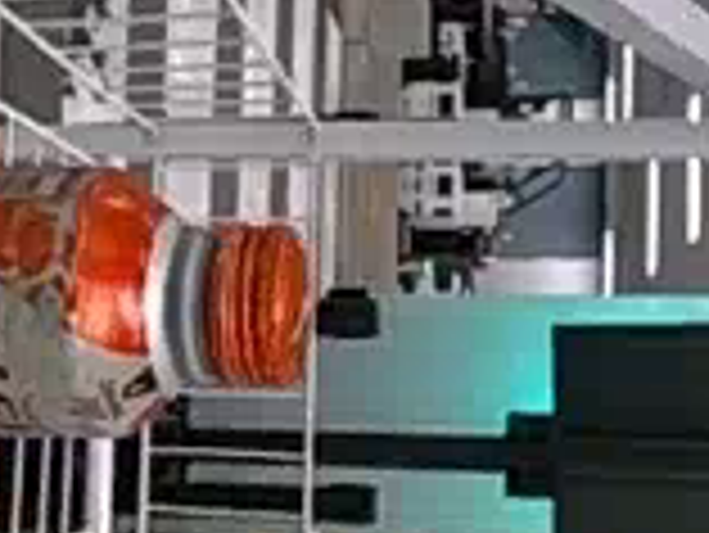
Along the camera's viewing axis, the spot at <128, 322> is 0.7ft out.
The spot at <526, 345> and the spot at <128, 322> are 6.4ft apart.
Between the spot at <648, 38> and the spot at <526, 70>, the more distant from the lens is the spot at <526, 70>.
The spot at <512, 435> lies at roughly 4.2ft from the camera.
